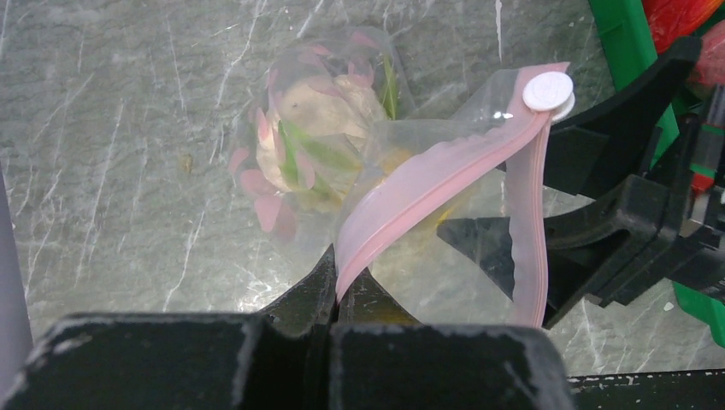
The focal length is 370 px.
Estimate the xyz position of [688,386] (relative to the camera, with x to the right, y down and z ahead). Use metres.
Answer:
(0.350, 0.192, 0.391)

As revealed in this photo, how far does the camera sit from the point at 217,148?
365mm

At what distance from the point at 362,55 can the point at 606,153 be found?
0.743ft

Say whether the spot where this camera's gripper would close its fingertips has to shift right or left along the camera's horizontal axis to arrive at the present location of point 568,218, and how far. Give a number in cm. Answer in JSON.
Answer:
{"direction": "right", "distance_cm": 9.3}

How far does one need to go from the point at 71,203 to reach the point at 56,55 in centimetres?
14.5

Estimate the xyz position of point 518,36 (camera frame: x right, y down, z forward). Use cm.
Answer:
(15.1, -16.4, 35.1)

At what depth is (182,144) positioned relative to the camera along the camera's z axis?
0.365 meters

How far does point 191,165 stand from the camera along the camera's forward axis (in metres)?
0.367

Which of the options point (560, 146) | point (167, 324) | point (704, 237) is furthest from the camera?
point (560, 146)

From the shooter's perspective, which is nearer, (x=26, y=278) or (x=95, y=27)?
(x=95, y=27)

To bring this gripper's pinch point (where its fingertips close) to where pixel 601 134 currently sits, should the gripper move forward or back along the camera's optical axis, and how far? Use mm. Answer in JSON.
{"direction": "forward", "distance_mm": 49}

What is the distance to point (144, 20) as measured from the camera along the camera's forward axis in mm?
351

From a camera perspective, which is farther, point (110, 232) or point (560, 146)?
point (110, 232)

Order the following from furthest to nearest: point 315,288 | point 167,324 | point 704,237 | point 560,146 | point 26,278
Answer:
point 26,278, point 560,146, point 704,237, point 315,288, point 167,324

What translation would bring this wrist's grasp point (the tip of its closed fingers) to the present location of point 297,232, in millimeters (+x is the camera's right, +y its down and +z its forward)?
(-57, 8, 218)

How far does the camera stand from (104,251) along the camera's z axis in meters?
0.378

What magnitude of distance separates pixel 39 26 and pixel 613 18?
530mm

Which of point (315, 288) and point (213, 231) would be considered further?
point (213, 231)

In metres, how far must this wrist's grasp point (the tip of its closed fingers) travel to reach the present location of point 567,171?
0.158

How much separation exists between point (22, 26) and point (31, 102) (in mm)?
71

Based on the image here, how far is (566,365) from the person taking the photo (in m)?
0.390

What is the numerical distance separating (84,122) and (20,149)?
7.1 centimetres

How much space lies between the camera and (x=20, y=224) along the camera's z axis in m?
0.376

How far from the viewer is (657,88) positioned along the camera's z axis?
0.169 metres

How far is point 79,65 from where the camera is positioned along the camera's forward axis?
356 millimetres

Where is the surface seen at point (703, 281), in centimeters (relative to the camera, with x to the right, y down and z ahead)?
(14.4, 3.1, 15.3)

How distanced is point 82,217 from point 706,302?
0.601 metres
